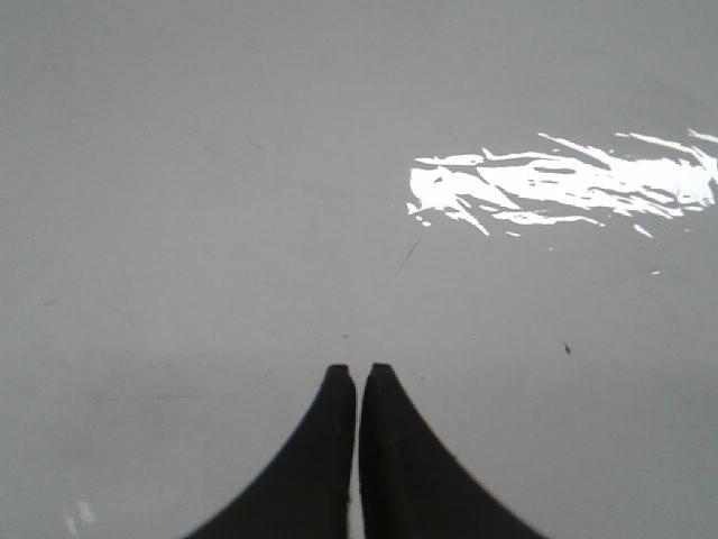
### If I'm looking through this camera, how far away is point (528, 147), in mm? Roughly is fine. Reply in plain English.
Point (528, 147) sits about 240 mm away.

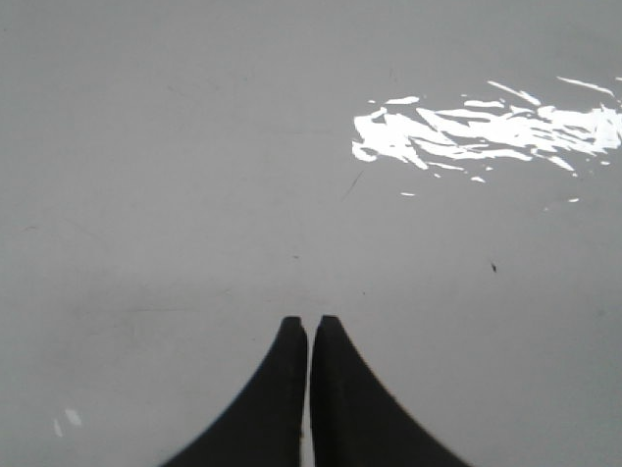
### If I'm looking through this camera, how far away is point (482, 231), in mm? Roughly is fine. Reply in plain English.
Point (482, 231) sits about 209 mm away.

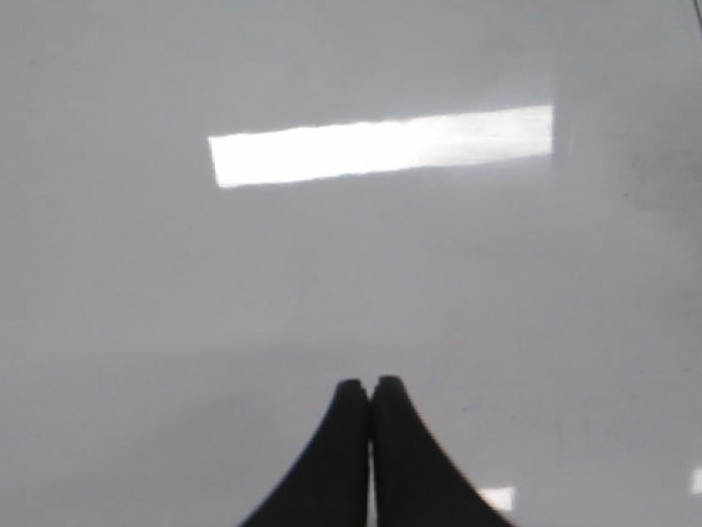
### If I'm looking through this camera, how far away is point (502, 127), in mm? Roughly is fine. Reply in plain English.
Point (502, 127) sits about 215 mm away.

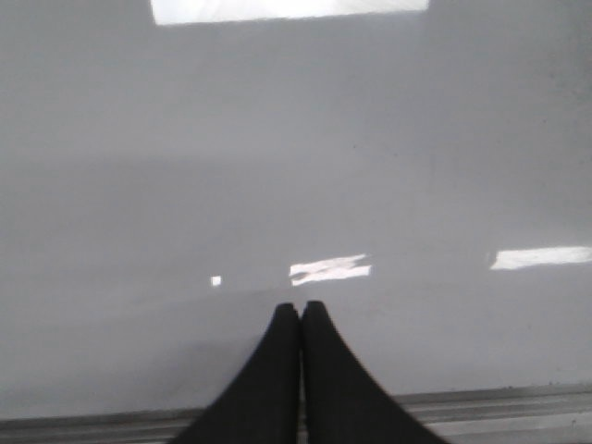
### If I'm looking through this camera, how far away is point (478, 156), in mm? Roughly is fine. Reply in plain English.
Point (478, 156) sits about 166 mm away.

